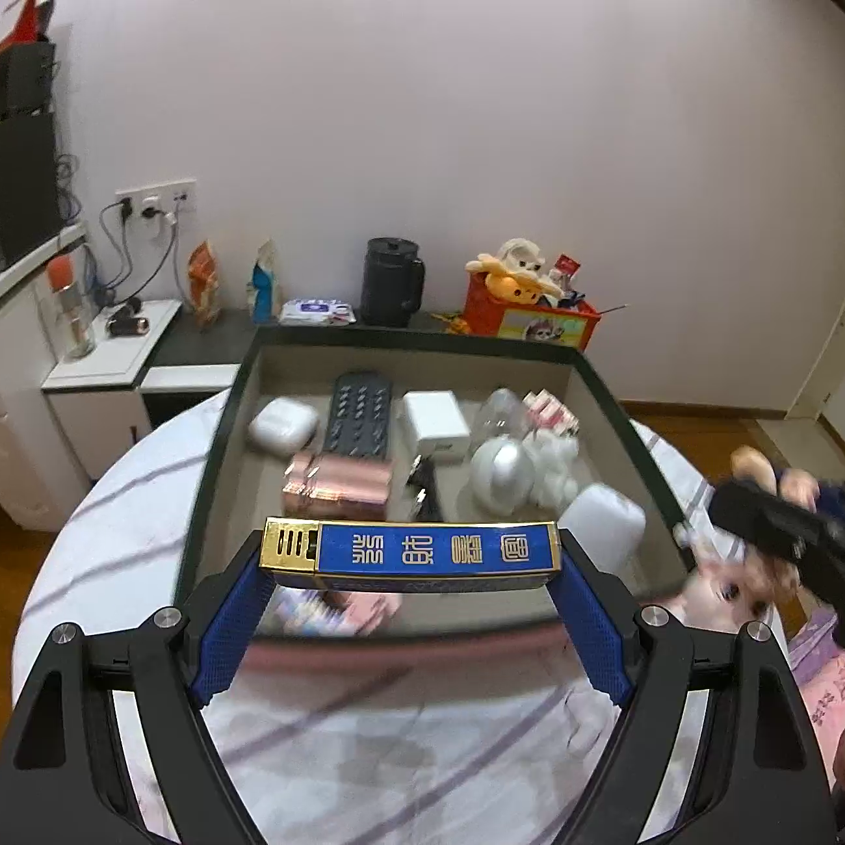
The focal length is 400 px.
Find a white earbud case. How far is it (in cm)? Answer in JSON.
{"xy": [284, 426], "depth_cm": 26.4}
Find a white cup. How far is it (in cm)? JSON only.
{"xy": [602, 527], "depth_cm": 19.9}
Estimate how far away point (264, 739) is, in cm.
13.9
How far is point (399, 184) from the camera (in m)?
0.897
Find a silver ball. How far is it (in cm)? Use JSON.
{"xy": [505, 468], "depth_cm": 23.7}
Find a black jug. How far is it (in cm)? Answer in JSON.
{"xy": [392, 283], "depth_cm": 93.7}
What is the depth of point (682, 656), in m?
0.053
